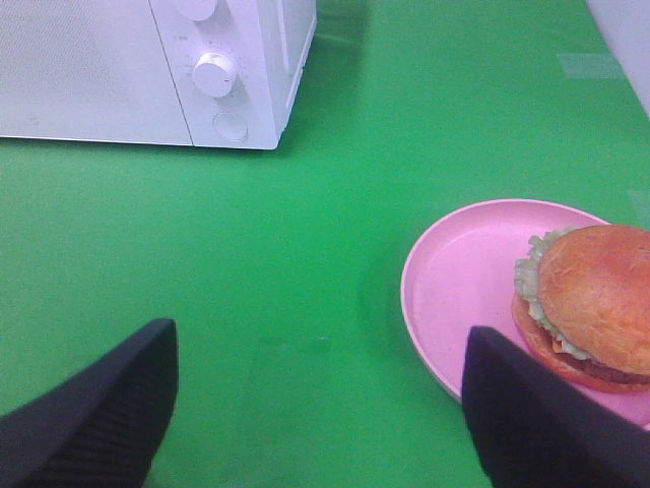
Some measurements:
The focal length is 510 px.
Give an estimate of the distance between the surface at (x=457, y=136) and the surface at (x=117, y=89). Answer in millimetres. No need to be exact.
roughly 344 millimeters
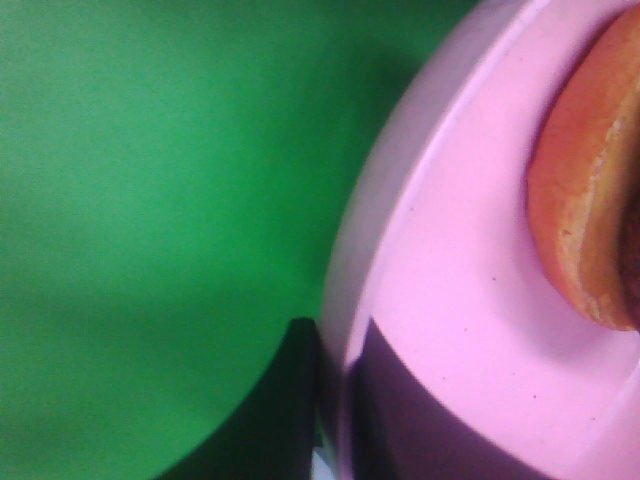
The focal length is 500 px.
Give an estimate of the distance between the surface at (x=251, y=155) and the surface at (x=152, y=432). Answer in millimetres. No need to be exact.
roughly 127 millimeters
